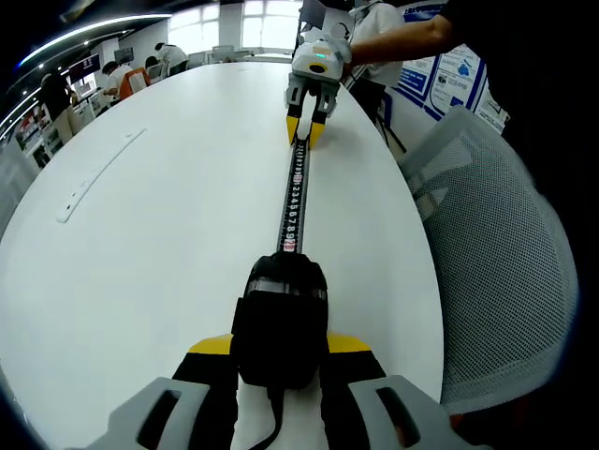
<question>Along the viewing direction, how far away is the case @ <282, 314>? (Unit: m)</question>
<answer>0.086</answer>
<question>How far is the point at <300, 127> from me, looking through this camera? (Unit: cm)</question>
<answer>36.3</answer>
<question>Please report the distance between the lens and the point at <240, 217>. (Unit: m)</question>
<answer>0.218</answer>
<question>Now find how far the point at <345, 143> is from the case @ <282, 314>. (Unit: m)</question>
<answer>0.359</answer>
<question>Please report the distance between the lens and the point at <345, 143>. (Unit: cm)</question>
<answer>34.8</answer>
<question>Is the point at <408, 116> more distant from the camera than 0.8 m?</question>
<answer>Yes.</answer>
